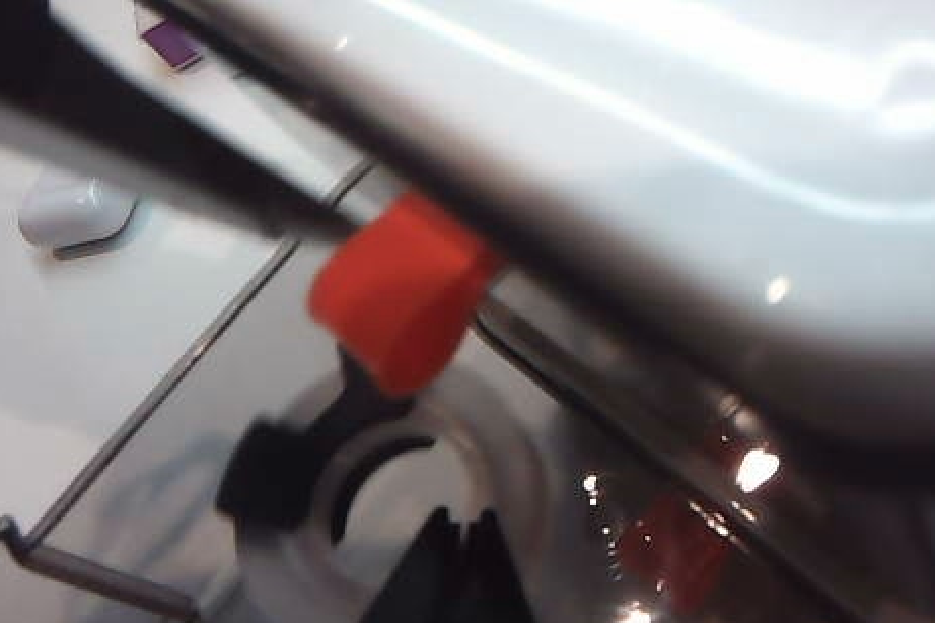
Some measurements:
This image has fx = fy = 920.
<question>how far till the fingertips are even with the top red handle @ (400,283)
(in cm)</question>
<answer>Estimated 1.7 centimetres.</answer>
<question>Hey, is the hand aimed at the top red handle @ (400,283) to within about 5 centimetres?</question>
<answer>Yes.</answer>
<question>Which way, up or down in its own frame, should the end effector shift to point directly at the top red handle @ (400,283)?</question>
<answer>It's up.</answer>
